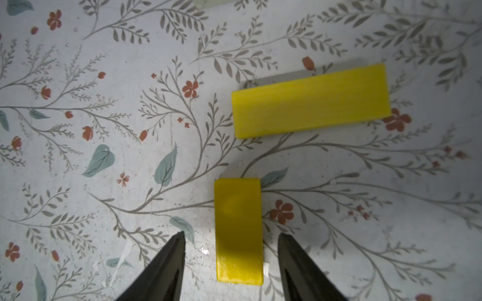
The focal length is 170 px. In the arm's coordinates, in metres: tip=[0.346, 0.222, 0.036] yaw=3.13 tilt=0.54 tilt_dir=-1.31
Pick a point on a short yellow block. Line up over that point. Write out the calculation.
Short yellow block: pixel (239, 228)
Going straight down, the gripper lands at: (237, 236)
Error right in the image ≈ 0.001 m
Error up in the image ≈ 0.004 m
Image right, in the arm's axes = (cos(yaw), sin(yaw)) = (cos(3.13), sin(3.13)) = (-1.000, 0.012)
Image up, in the arm's axes = (-sin(yaw), cos(yaw)) = (-0.012, -1.000)
Move = error right * image right + error up * image up = 0.001 * (-1.000, 0.012) + 0.004 * (-0.012, -1.000) = (-0.001, -0.004) m
Goal = tip + move = (0.346, 0.222) + (-0.001, -0.004) = (0.345, 0.218) m
Length of the move = sqrt((-0.001)^2 + (-0.004)^2) = 0.004 m
Lined up already (within 0.02 m)? 0.004 < 0.02, so yes
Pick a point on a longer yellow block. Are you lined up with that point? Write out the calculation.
Longer yellow block: pixel (310, 102)
Going straight down, the gripper lands at: (237, 236)
Error right in the image ≈ 0.044 m
Error up in the image ≈ 0.077 m
Image right, in the arm's axes = (cos(yaw), sin(yaw)) = (cos(3.13), sin(3.13)) = (-1.000, 0.012)
Image up, in the arm's axes = (-sin(yaw), cos(yaw)) = (-0.012, -1.000)
Move = error right * image right + error up * image up = 0.044 * (-1.000, 0.012) + 0.077 * (-0.012, -1.000) = (-0.045, -0.076) m
Goal = tip + move = (0.346, 0.222) + (-0.045, -0.076) = (0.301, 0.146) m
Length of the move = sqrt((-0.045)^2 + (-0.076)^2) = 0.088 m
Lined up (within 0.02 m)? 0.088 >= 0.02, so no
